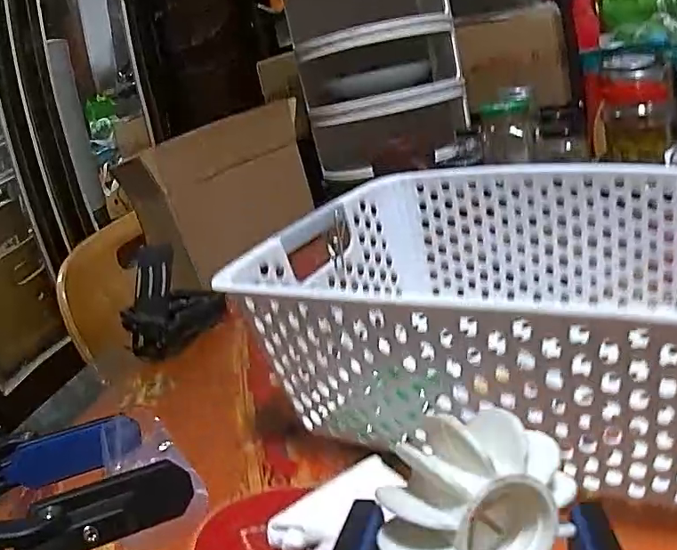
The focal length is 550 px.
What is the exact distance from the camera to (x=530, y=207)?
0.39 metres

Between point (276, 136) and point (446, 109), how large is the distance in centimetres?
24.1

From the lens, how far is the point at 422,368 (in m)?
0.25

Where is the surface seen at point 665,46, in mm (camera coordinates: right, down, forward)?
(618, -500, 901)

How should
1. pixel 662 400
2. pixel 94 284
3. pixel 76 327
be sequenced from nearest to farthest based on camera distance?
pixel 662 400 → pixel 76 327 → pixel 94 284

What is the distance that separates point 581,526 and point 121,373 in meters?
0.56

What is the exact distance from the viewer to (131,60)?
41.48 inches

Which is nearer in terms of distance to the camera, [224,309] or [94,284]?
[224,309]

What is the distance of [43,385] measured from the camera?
2.988 ft

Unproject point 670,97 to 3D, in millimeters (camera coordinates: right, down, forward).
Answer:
(402, -248, 582)

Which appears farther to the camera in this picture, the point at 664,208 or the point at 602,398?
the point at 664,208

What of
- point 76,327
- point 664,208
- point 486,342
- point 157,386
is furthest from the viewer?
point 76,327

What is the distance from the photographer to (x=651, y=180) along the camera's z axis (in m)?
0.33

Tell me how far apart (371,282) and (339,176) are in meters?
0.41

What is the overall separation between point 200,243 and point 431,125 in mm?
352

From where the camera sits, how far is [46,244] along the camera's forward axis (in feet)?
3.08

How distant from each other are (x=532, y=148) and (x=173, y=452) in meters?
0.53

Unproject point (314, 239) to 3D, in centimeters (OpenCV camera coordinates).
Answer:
(-1.8, -2.6, 40.2)

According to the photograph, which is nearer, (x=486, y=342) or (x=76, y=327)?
(x=486, y=342)

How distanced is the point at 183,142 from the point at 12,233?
788 mm

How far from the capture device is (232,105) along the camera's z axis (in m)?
1.32

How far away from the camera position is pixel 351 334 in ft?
0.86

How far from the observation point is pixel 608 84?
2.019 ft
